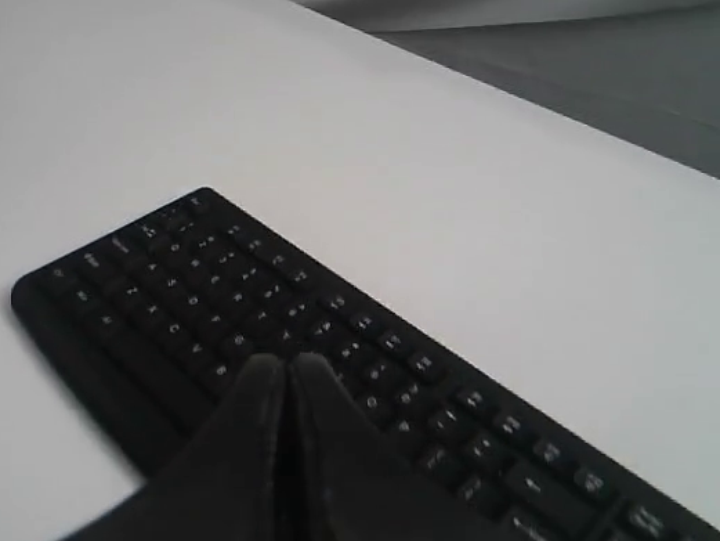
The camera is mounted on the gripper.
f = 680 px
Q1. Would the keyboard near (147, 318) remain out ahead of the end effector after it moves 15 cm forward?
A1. Yep

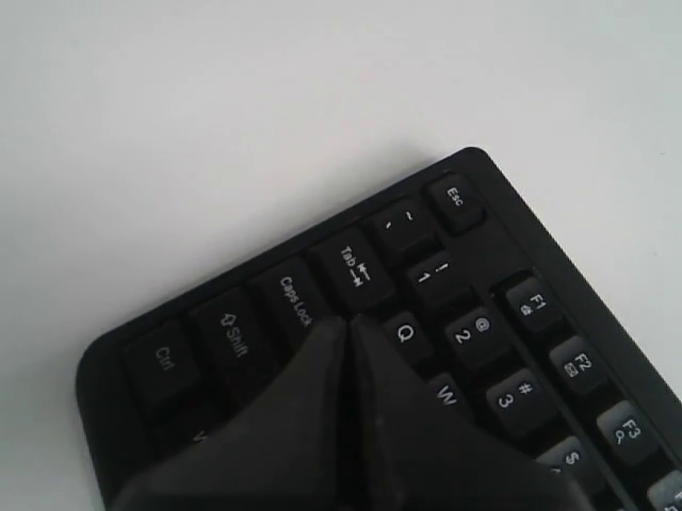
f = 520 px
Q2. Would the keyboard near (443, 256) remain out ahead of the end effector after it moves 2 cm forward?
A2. Yep

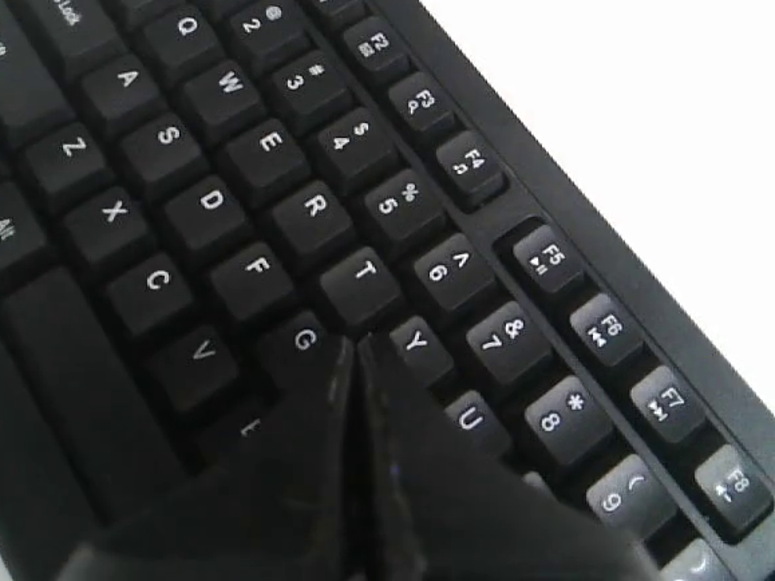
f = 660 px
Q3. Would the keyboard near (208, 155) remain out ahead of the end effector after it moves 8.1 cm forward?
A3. Nope

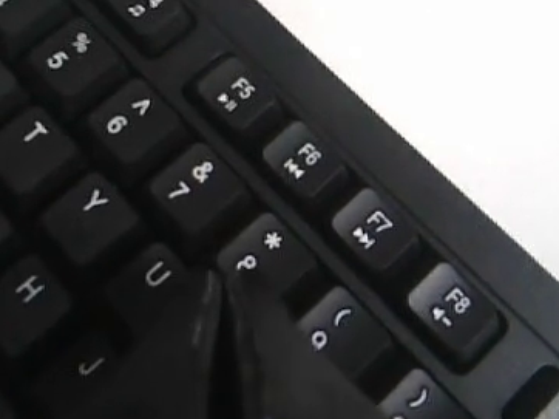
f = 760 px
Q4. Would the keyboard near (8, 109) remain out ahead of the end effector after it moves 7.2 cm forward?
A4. Nope

